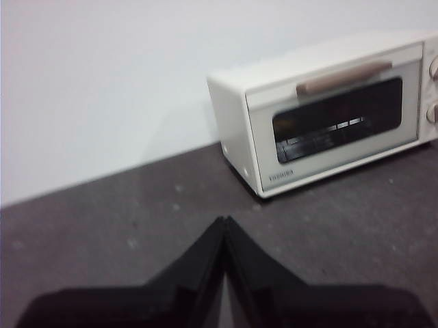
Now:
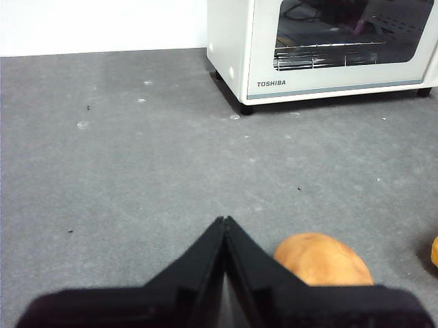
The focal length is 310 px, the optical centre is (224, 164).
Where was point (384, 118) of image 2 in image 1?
[391, 180]
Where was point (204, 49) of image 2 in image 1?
[220, 145]
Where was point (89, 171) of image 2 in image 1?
hidden
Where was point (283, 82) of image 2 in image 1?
[291, 171]
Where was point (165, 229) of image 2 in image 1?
out of view
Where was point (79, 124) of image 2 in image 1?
[129, 243]
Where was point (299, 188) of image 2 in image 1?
[324, 271]
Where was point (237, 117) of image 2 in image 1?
[259, 207]
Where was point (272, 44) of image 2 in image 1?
[272, 145]
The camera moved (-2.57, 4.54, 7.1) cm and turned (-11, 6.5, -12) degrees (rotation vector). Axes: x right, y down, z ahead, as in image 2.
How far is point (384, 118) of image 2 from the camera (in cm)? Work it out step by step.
In image 1: (391, 180)
Lens distortion: small
Corrected for the turn = (391, 180) rotated by (11, -6.5, 12) degrees = (348, 150)
Shift in x = 348 - 384 = -36 px
Pixels from centre = 348 - 224 = 124 px
Depth = (focal length × move right - pixels from centre × move ahead) / shift = (310 × (-2.57) - 124 × 7.1) / (-36) = (-796.7 - 880.4) / (-36) = -1677.1 / (-36) = 46.6 cm
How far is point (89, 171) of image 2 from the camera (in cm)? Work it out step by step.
In image 1: hidden, so can't triangulate
Estimated depth ≈ 33.7 cm
